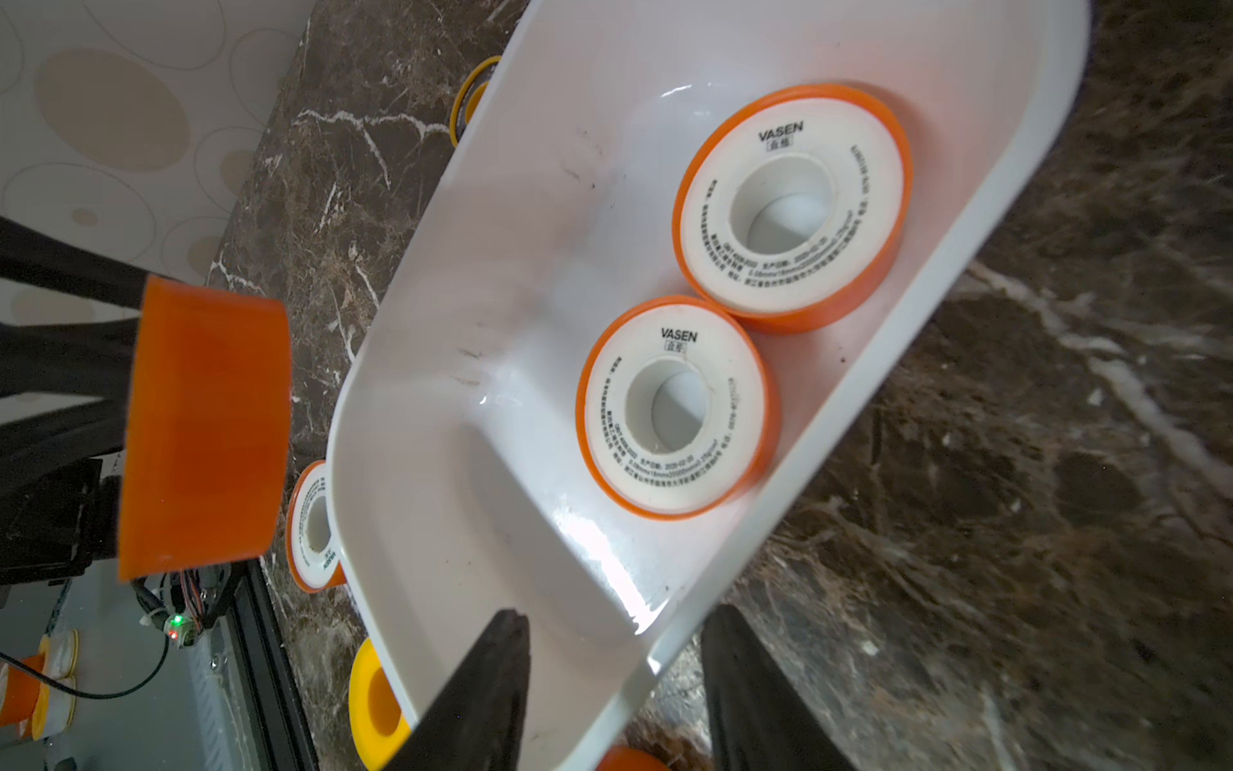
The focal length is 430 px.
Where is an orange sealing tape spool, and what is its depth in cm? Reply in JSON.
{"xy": [794, 194], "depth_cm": 15.0}
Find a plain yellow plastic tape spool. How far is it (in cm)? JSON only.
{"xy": [379, 724], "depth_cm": 20.9}
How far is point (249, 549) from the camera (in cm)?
10.4
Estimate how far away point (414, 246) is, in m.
0.175
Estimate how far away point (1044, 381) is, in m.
0.120
